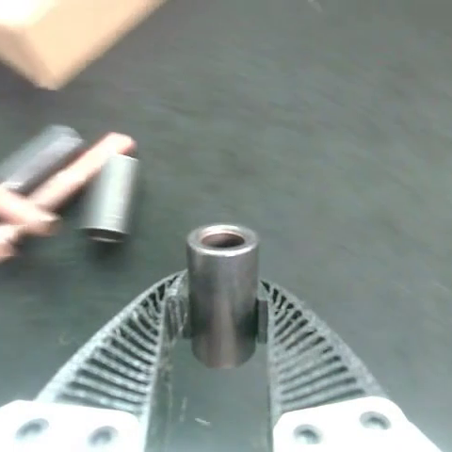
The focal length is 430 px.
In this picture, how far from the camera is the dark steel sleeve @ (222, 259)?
10.4 cm
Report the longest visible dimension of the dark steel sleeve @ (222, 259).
3.9 cm
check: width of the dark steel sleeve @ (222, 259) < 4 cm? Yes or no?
Yes
